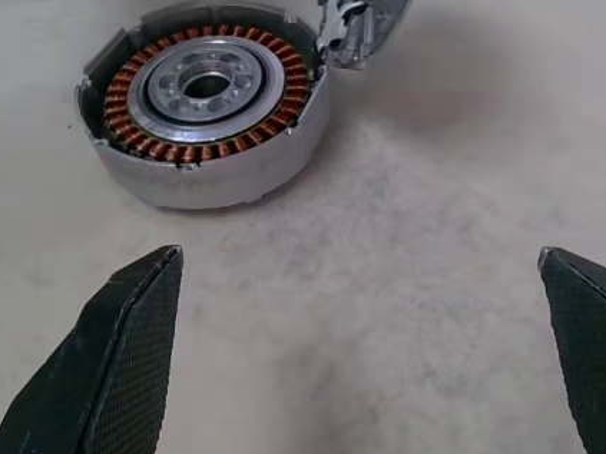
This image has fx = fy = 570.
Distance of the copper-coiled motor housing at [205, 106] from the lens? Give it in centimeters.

About 19.5 cm from the camera.

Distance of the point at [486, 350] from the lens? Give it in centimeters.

About 16.4 cm from the camera.

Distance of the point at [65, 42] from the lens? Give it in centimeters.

About 26.1 cm from the camera.

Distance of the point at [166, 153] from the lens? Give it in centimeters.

About 18.7 cm from the camera.

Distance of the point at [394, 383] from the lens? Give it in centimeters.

About 16.0 cm from the camera.

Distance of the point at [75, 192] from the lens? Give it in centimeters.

About 20.7 cm from the camera.

